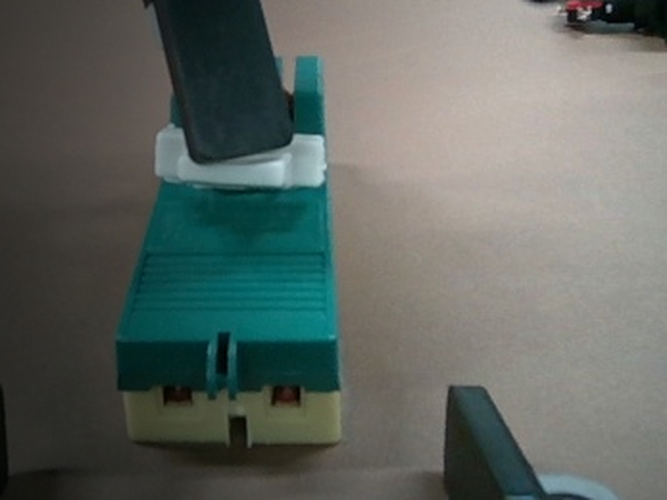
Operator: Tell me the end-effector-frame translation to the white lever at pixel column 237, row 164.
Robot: Looks like 0.00 metres to the right, 0.06 metres up and 0.01 metres forward.
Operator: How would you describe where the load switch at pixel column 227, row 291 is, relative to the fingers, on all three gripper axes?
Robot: To get to the load switch at pixel column 227, row 291: 0.00 metres to the right, 0.03 metres up and 0.01 metres back.
